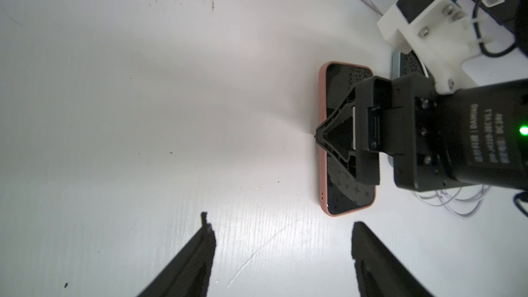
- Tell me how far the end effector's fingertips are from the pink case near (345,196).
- 14 cm in a straight line.
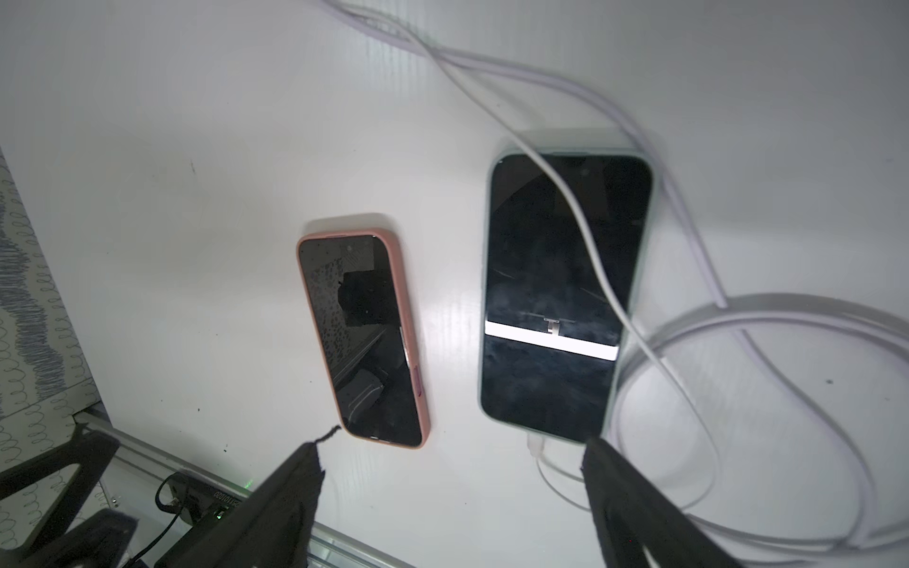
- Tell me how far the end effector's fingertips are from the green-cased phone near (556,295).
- 10 cm in a straight line.
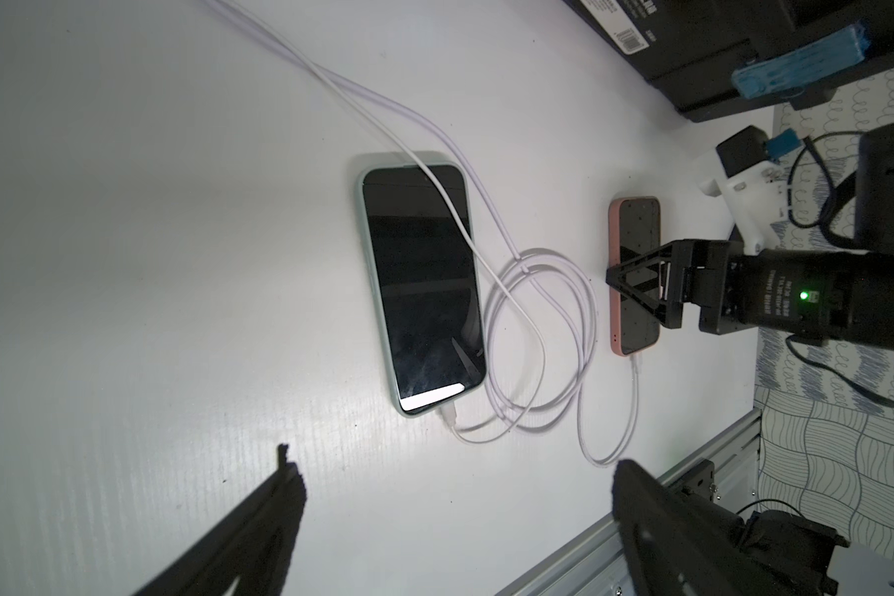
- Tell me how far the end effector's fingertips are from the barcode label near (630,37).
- 34 cm in a straight line.
